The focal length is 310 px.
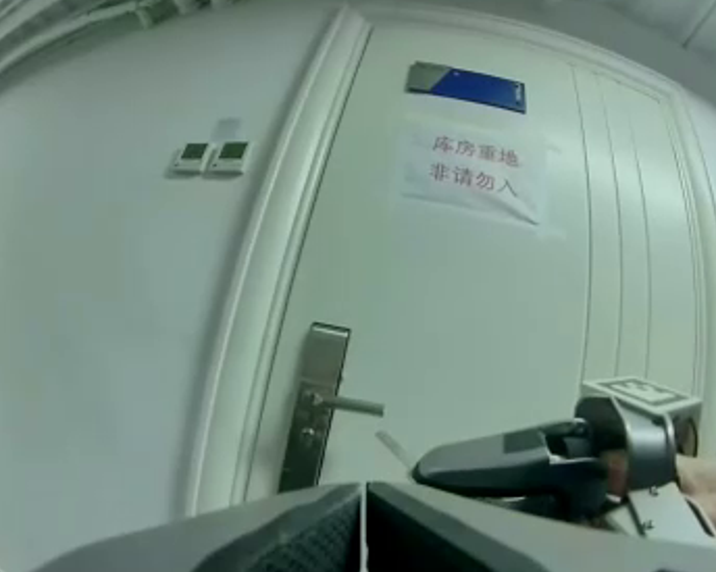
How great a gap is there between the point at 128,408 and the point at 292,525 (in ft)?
2.16

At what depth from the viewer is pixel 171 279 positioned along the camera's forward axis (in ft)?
1.91

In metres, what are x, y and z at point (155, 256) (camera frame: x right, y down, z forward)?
(-0.425, -0.071, 0.602)

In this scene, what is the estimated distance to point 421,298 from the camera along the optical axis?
1.714ft

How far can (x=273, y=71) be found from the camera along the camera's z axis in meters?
0.72

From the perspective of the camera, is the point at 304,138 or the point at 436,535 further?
the point at 304,138

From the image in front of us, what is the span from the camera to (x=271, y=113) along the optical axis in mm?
675

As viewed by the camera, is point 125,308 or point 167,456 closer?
point 167,456

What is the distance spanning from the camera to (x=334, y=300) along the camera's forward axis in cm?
53.7

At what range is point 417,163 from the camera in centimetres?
60.2

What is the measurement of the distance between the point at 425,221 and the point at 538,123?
0.37m

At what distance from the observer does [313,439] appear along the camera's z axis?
1.525 ft

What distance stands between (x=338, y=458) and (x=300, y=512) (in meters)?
0.44

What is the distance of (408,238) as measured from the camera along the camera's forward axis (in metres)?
0.56

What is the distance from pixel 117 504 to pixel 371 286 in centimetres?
69.2

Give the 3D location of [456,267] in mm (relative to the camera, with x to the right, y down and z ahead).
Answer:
(170, -35, 532)

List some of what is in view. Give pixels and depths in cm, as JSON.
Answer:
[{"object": "paper sign", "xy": [477, 175], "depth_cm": 58.2}]

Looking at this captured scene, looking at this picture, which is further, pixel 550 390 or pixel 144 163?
pixel 144 163
